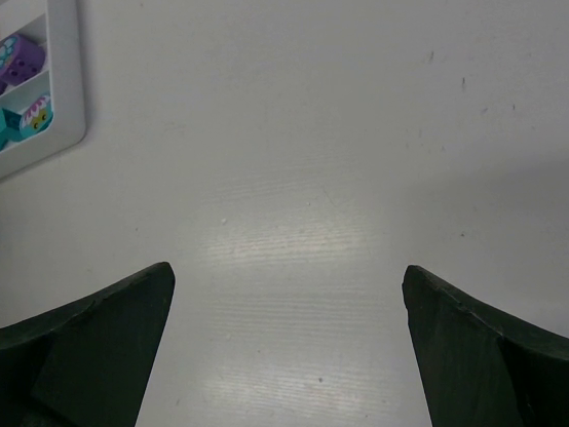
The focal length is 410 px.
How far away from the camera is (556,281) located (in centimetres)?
26.8

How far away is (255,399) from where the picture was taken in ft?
1.132

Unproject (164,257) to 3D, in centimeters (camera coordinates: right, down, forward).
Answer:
(-12.0, 4.4, 40.9)

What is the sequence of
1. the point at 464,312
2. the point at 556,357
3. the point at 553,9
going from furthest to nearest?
1. the point at 553,9
2. the point at 464,312
3. the point at 556,357

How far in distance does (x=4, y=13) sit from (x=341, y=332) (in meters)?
0.640

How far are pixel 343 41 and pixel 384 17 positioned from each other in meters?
0.040

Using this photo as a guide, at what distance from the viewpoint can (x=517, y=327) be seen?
0.274 ft

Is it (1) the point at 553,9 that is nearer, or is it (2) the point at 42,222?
(1) the point at 553,9

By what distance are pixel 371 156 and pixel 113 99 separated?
314 mm

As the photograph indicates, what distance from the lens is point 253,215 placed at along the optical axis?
1.228 ft

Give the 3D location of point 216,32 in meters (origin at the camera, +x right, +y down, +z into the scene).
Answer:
(-0.071, -0.189, 0.427)

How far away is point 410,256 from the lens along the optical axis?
0.311 metres

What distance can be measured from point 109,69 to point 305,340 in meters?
0.386

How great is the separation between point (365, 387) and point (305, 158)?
0.197 m

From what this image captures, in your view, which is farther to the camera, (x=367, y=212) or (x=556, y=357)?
(x=367, y=212)

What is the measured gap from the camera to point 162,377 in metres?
0.387

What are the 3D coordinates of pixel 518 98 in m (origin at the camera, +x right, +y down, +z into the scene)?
(0.176, -0.087, 0.297)

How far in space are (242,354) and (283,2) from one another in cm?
33.6

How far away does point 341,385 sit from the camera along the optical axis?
317 millimetres

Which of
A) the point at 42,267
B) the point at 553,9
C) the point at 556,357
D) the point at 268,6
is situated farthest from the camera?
the point at 42,267

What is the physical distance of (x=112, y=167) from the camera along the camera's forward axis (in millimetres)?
458

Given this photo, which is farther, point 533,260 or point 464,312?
point 533,260

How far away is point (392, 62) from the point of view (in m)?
0.342
